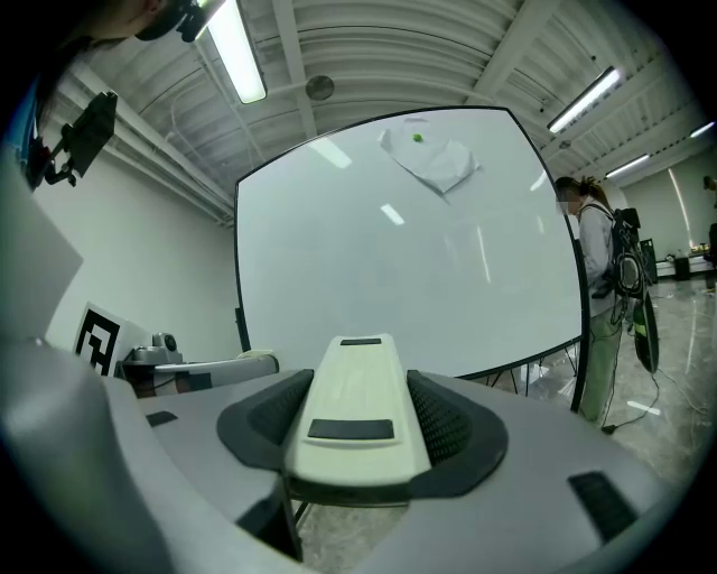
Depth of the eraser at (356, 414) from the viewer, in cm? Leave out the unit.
6.3

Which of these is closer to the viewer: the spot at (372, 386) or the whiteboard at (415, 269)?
spot at (372, 386)

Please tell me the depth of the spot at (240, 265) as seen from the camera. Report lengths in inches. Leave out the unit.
23.2

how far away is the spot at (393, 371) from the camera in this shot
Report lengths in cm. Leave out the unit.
9.0

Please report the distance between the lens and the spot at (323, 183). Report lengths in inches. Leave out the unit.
20.1

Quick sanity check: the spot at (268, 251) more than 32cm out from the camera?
yep

